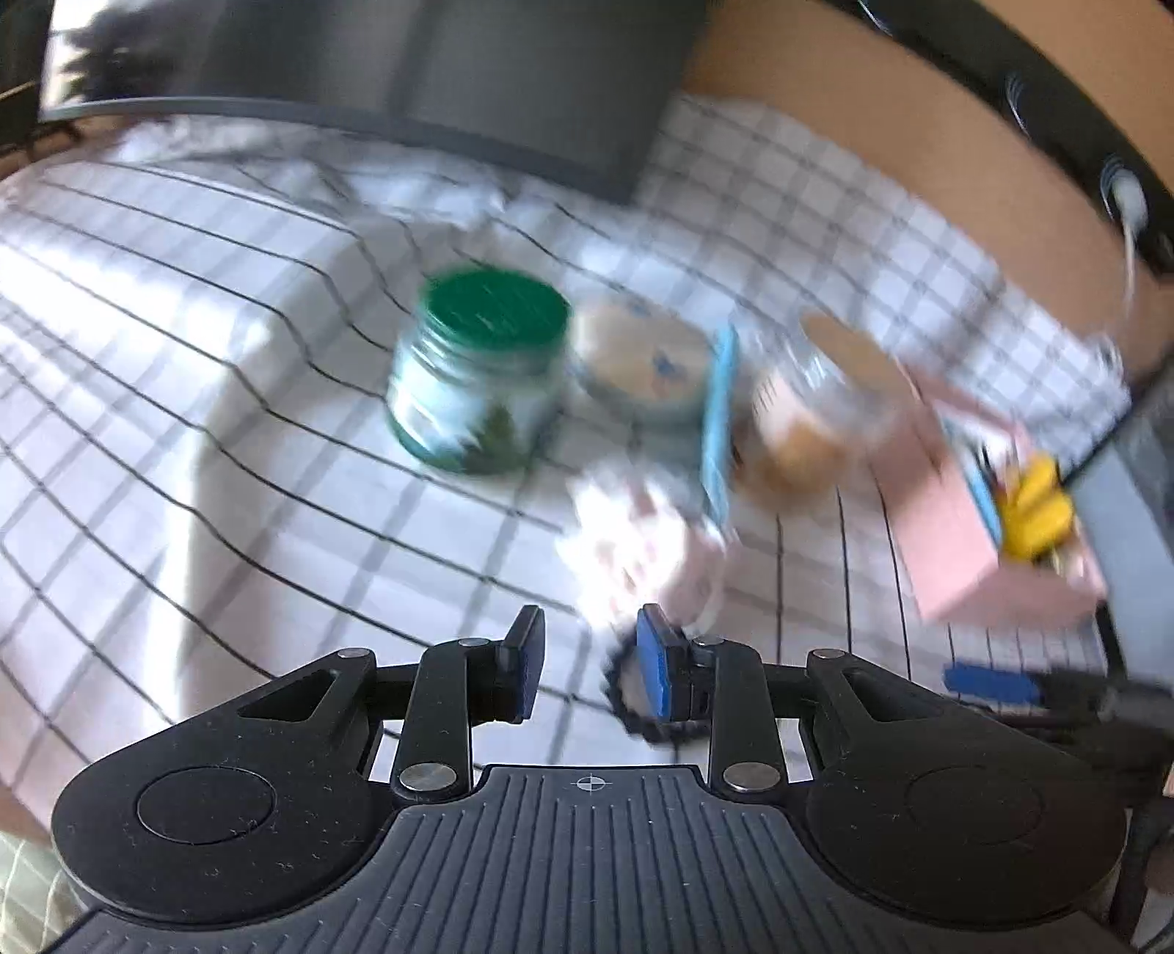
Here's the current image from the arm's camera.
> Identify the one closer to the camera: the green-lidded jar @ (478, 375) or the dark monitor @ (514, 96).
The green-lidded jar.
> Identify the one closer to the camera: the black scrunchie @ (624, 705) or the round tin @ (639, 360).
The black scrunchie.
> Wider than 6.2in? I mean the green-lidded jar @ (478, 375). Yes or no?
No.
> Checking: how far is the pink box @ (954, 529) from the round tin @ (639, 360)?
0.225m.
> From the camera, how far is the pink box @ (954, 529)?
0.288m.
